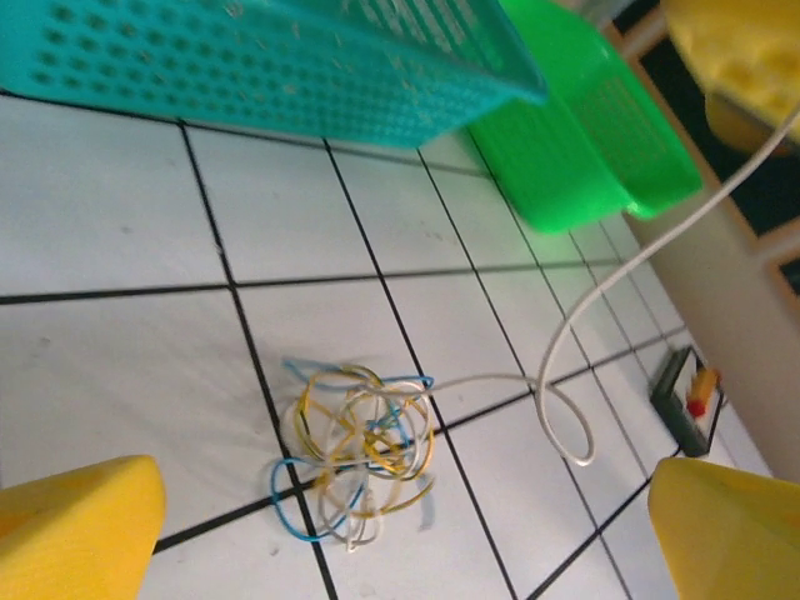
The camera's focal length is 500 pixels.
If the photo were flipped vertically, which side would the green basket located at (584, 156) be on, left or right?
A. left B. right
B
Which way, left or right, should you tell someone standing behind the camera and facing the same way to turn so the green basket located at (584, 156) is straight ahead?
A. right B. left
A
